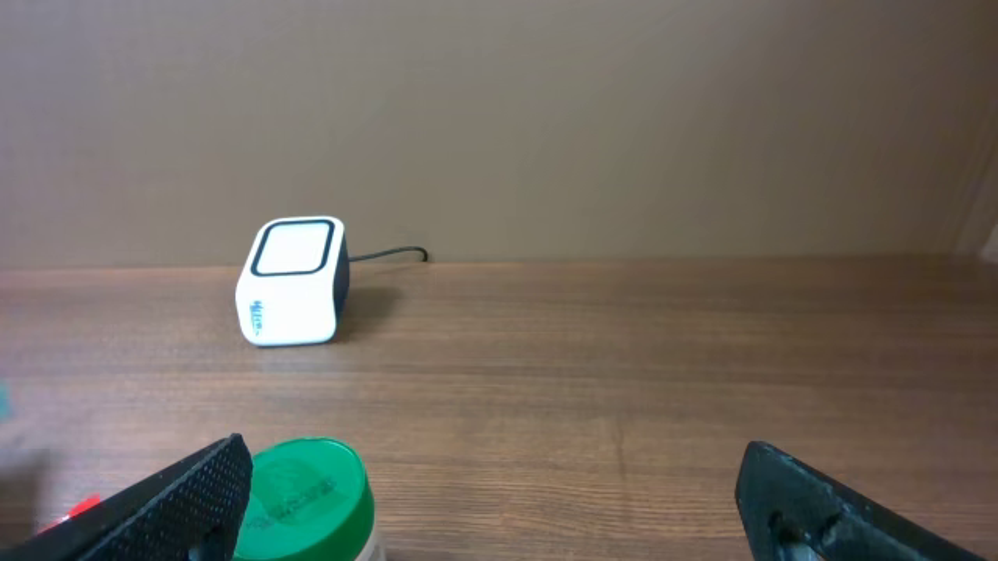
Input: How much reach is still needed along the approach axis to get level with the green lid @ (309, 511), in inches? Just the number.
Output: 2.9
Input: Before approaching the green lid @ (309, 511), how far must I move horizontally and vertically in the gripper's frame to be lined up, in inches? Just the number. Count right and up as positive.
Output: [-3.0, -3.9]
